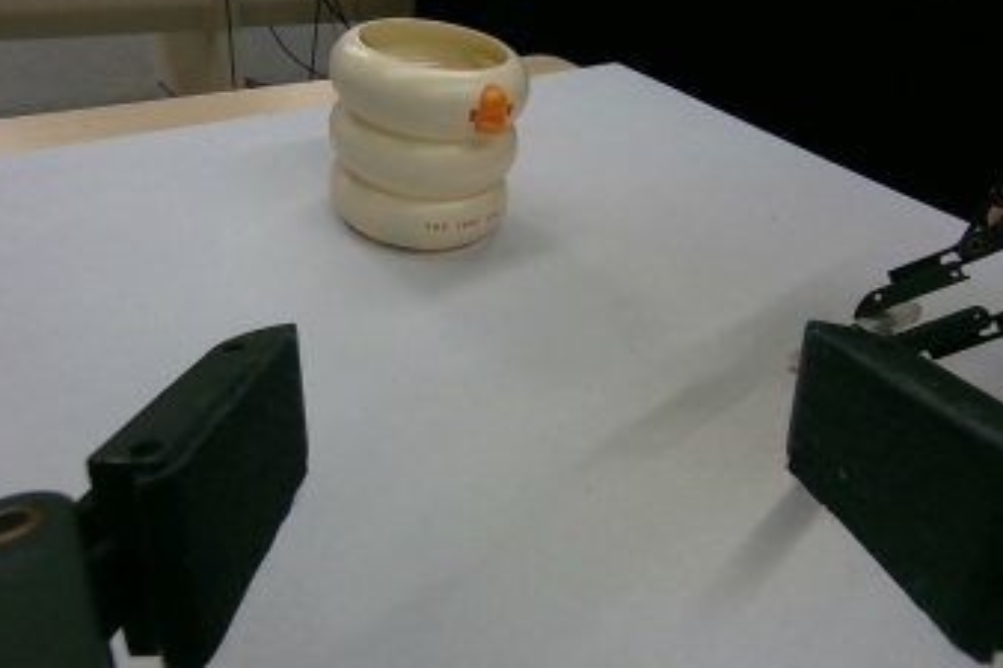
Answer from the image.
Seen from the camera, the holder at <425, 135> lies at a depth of 31.0 cm.
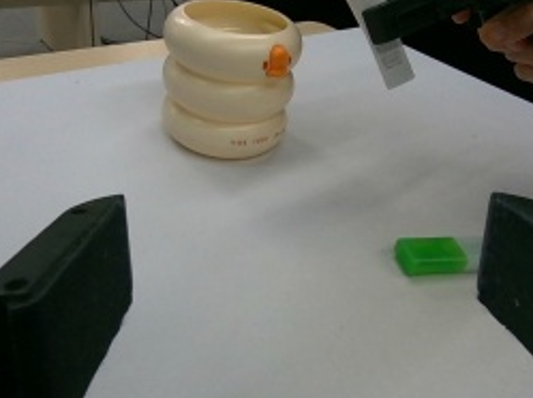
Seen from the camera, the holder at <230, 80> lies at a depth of 32.1 cm.
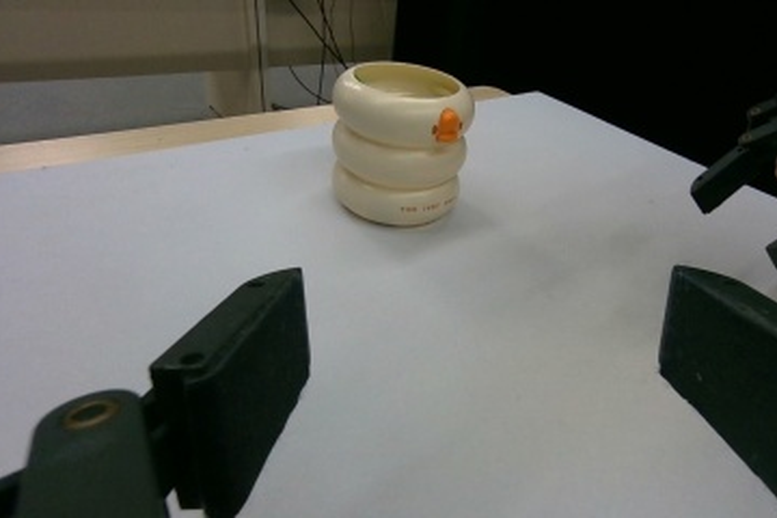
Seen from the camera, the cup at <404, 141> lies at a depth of 31.4 cm.
